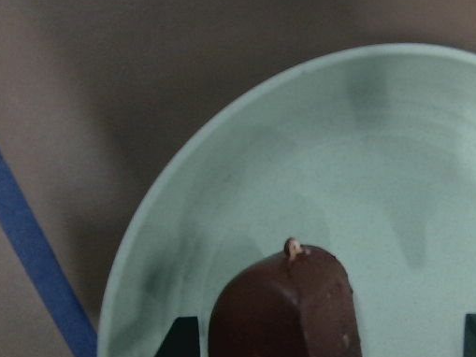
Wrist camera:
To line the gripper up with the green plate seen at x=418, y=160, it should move 1.4 inches right and 2.4 inches up.
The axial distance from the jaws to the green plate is 0.5 inches.
